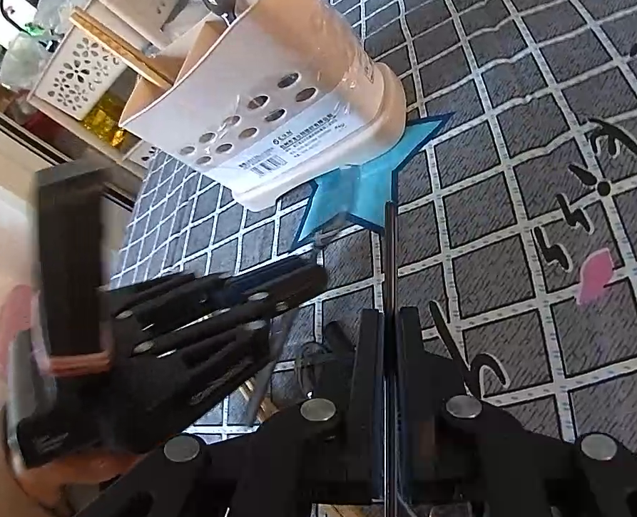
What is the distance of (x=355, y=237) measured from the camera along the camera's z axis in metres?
0.264

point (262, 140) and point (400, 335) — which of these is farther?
point (262, 140)

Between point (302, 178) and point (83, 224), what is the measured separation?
19.0 centimetres

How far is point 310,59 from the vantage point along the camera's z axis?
221 mm

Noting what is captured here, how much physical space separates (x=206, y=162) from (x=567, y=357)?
0.846 ft

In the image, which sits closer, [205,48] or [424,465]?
[424,465]

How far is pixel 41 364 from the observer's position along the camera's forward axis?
0.440 ft

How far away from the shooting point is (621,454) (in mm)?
57

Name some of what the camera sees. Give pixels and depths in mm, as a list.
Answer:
- blue star (368,188): 273 mm
- gold-coloured stick (118,46): 291 mm
- beige holder (267,95): 242 mm

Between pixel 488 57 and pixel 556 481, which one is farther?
pixel 488 57

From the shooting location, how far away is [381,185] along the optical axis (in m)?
0.266

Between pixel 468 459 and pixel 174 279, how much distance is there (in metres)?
0.209

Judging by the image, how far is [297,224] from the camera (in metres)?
0.308

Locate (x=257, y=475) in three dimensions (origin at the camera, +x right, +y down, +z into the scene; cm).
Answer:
(-1.1, 3.6, 6.7)

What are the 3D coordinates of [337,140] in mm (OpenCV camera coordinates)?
(12, -76, 275)

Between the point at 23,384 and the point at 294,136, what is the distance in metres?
0.211

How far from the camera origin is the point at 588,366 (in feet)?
0.484

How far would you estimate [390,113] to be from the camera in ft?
0.866
